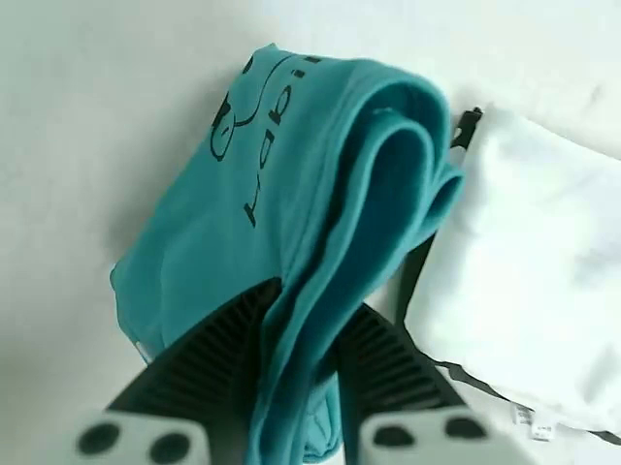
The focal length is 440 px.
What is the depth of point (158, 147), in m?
0.243
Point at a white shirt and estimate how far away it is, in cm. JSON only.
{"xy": [523, 281], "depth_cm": 23.2}
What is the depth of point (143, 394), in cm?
8.4
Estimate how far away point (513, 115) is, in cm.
23.3
